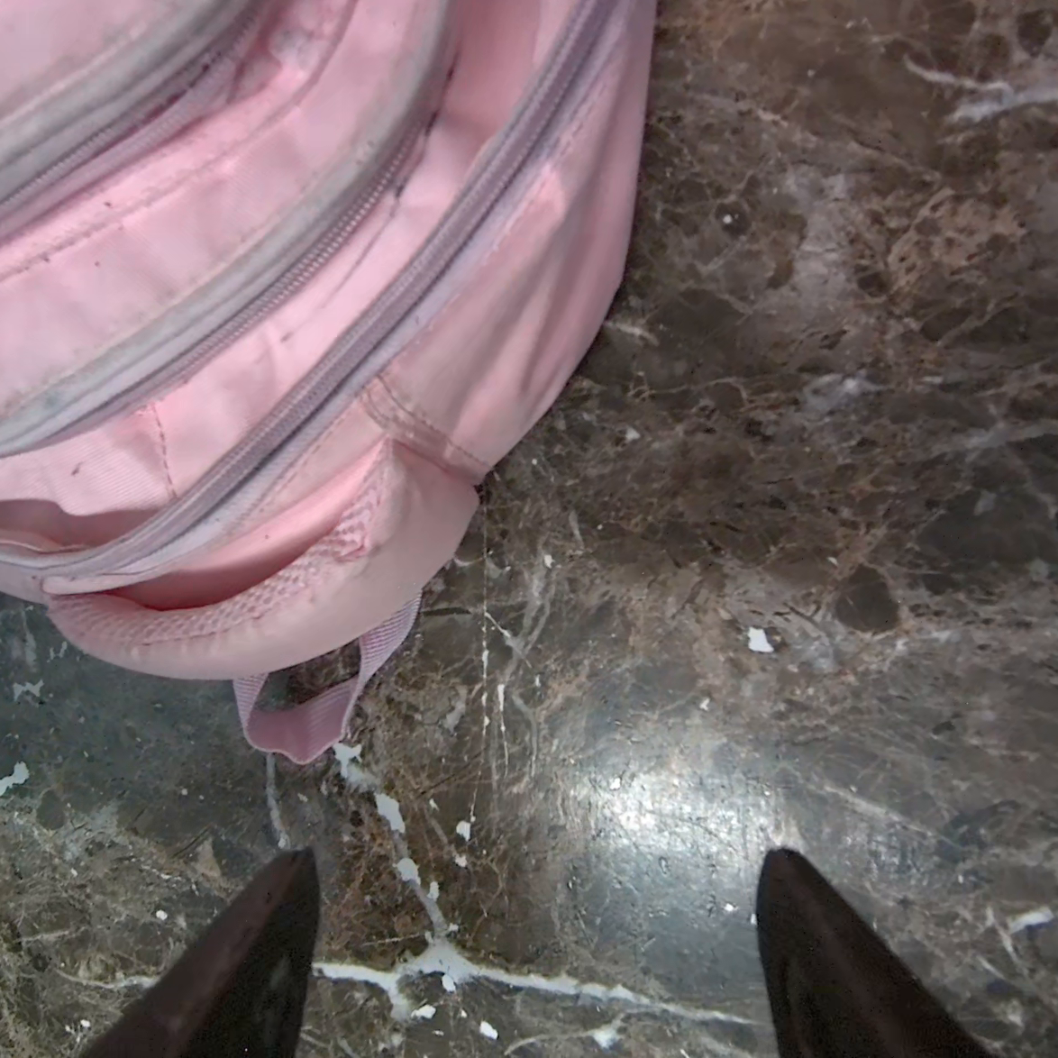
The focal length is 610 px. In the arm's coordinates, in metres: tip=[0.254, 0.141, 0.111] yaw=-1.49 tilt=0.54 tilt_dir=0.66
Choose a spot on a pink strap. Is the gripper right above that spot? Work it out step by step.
Pink strap: pixel (301, 729)
Where the gripper would land: (625, 701)
Gap right in the picture ≈ -0.111 m
Gap up in the picture ≈ -0.014 m
Picture right, in the arm's axes = (cos(yaw), sin(yaw)) = (cos(-1.49), sin(-1.49)) = (0.081, -0.997)
Picture up, in the arm's axes = (-sin(yaw), cos(yaw)) = (0.997, 0.081)
Move = gap right × picture right + gap up × picture up = -0.111 × (0.081, -0.997) + (-0.014) × (0.997, 0.081) = (-0.023, 0.110) m
Target = tip + move = (0.254, 0.141) + (-0.023, 0.110) = (0.231, 0.251) m
Length of the move = √((-0.023)² + 0.110²) = 0.112 m
Lined up (within 0.02 m)? 0.112 ≥ 0.02, so no
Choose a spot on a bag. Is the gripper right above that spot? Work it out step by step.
Bag: pixel (163, 263)
Where the gripper would land: (625, 701)
Gap right in the picture ≈ -0.093 m
Gap up in the picture ≈ 0.109 m
Picture right, in the arm's axes = (cos(yaw), sin(yaw)) = (cos(-1.49), sin(-1.49)) = (0.081, -0.997)
Picture up, in the arm's axes = (-sin(yaw), cos(yaw)) = (0.997, 0.081)
Move = gap right × picture right + gap up × picture up = -0.093 × (0.081, -0.997) + 0.109 × (0.997, 0.081) = (0.101, 0.102) m
Target = tip + move = (0.254, 0.141) + (0.101, 0.102) = (0.355, 0.243) m
Length of the move = √(0.101² + 0.102²) = 0.144 m
Lined up (within 0.02 m)? 0.144 ≥ 0.02, so no
